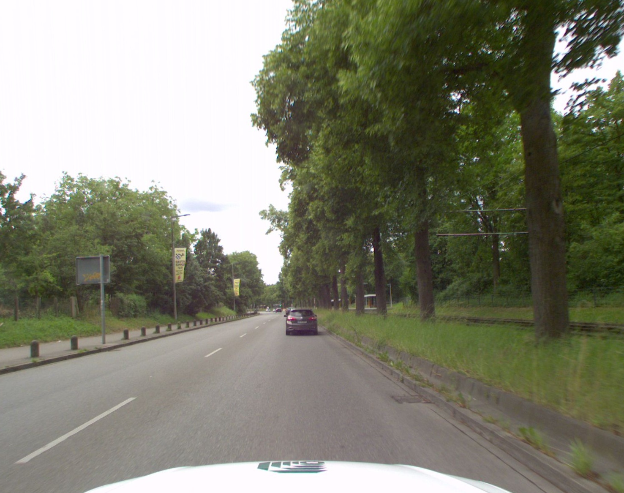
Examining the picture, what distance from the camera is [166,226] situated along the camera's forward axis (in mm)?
45278

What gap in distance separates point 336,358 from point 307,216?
5.94 metres

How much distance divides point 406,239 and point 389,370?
10388 millimetres

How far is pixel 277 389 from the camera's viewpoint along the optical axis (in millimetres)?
7243

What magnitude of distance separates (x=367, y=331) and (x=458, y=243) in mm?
33396

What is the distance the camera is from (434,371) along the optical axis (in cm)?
751

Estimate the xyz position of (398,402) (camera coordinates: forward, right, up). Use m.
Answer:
(6.32, 1.35, -2.45)

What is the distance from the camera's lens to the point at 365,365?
403 inches

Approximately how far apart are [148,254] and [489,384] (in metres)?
37.1

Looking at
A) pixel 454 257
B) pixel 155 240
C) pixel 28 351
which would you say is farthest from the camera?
pixel 454 257

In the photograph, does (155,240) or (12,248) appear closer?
(12,248)

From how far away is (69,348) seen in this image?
15.6 meters

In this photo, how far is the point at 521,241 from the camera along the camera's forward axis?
109ft

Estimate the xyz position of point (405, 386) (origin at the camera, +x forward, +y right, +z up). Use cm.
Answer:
(760, 175, -262)

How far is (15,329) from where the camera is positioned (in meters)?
17.4

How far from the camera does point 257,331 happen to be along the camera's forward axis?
80.1 ft

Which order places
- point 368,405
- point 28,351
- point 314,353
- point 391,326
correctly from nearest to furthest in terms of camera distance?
point 368,405, point 391,326, point 314,353, point 28,351

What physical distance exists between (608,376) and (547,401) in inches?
25.0

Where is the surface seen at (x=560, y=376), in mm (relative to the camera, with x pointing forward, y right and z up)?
(5174, 3099, -1618)

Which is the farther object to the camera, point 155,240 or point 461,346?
point 155,240

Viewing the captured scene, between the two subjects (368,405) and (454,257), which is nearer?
(368,405)

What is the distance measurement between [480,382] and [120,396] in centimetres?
589

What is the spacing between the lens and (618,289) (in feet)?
81.9
